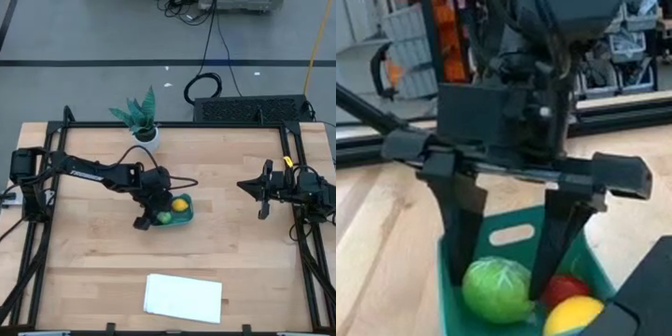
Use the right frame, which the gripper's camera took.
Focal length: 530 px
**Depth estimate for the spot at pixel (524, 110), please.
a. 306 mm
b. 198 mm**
a. 306 mm

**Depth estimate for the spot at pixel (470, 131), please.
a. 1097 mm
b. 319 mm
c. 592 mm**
b. 319 mm

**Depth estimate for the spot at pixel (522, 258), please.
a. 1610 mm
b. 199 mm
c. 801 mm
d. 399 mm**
d. 399 mm

